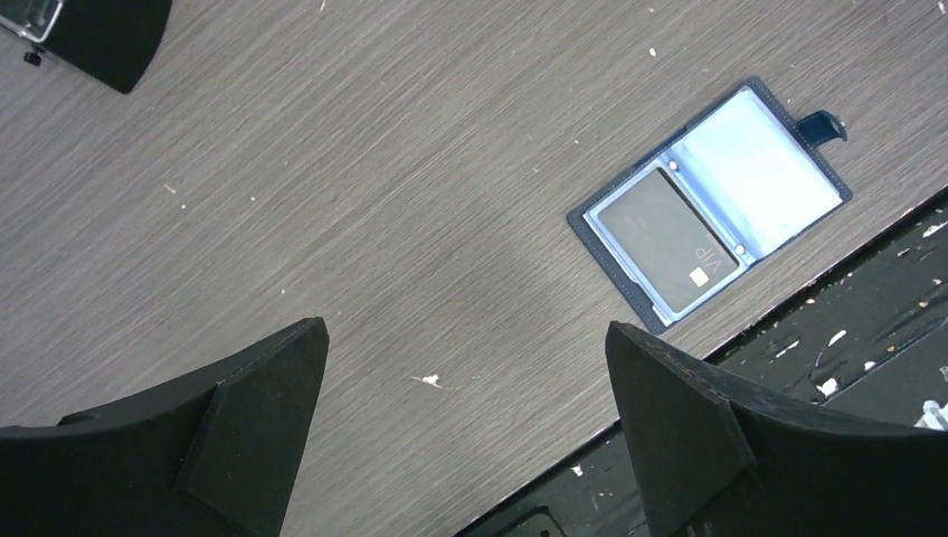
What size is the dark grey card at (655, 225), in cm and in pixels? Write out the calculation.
True size ~ 8.4 cm
Opposite edges: (627, 191), (707, 290)
Size in pixels = sqrt((707 - 627)**2 + (290 - 191)**2) = 127 px
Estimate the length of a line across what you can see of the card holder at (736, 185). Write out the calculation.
True size ~ 10.0 cm
Opposite edges: (676, 135), (767, 255)
Size in pixels = sqrt((767 - 676)**2 + (255 - 135)**2) = 151 px
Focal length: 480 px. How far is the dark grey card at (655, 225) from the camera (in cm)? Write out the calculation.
Depth = focal length * true size / size in pixels = 480 * 8.4 / 127 = 31.7 cm
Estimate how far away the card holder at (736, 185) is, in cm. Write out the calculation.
Depth = focal length * true size / size in pixels = 480 * 10.0 / 151 = 31.8 cm
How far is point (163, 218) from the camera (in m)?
0.36
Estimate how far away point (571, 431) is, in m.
0.34
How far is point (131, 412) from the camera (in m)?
0.07
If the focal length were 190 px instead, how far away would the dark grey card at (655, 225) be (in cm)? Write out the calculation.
Depth = focal length * true size / size in pixels = 190 * 8.4 / 127 = 12.6 cm
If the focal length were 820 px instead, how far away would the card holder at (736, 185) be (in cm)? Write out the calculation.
Depth = focal length * true size / size in pixels = 820 * 10.0 / 151 = 54.3 cm
